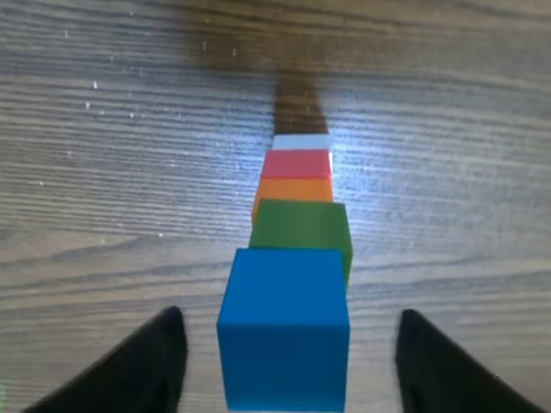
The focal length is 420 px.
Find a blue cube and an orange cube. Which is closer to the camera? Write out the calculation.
Blue cube: at (284, 329), depth ≈ 8.3 cm
Orange cube: at (310, 189), depth ≈ 14.0 cm
Compare the depths: 8.3 < 14.0
Closer to the camera: blue cube
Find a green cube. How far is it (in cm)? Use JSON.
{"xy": [295, 224], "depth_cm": 11.7}
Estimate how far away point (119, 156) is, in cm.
20.4
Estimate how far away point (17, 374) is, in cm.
27.3
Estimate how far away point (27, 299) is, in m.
0.244
